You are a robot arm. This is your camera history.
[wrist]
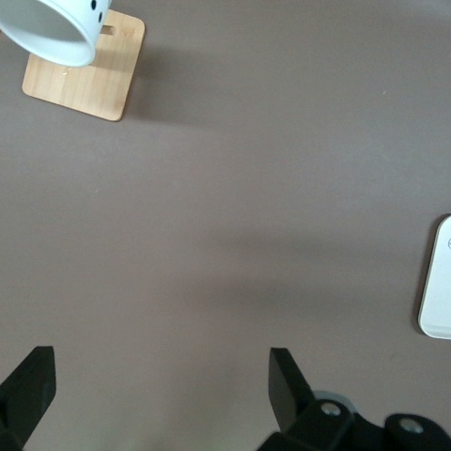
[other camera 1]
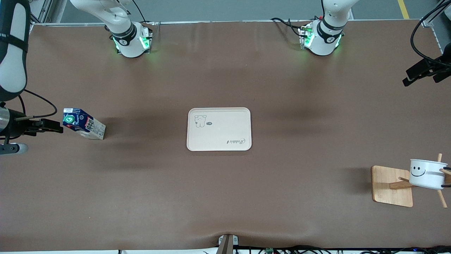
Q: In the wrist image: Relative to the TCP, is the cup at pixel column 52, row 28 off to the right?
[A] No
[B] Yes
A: A
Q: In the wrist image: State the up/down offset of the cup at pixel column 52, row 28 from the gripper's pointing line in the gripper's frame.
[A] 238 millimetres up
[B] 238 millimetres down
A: A
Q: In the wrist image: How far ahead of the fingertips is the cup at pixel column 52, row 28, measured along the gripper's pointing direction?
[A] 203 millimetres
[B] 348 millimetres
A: A
